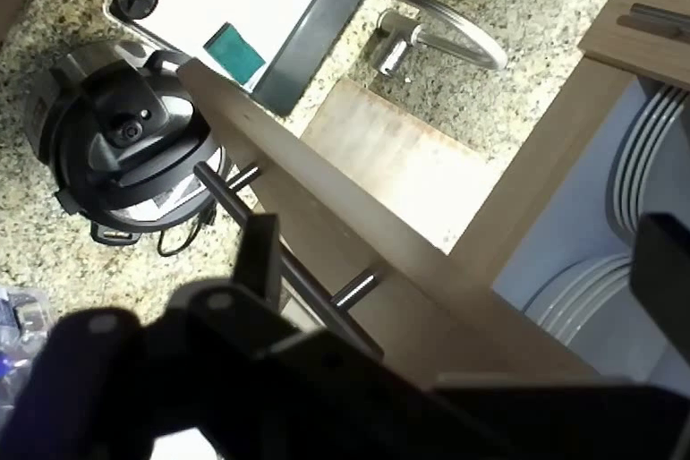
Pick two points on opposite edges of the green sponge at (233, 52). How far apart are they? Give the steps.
Real size ≈ 10.9 cm
Edges: (215, 34), (254, 74)
Apparent size = √((254 − 215)² + (74 − 34)²) = 56 px
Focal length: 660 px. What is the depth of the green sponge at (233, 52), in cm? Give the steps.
Distance from the camera = focal length × real size ÷ apparent size = 660 × 10.9 ÷ 56 = 128.5 cm
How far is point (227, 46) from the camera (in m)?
1.250
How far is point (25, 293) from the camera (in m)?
1.070
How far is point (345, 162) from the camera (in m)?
1.168
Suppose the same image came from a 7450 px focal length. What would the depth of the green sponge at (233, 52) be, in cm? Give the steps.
Distance from the camera = focal length × real size ÷ apparent size = 7450 × 10.9 ÷ 56 = 1450.1 cm
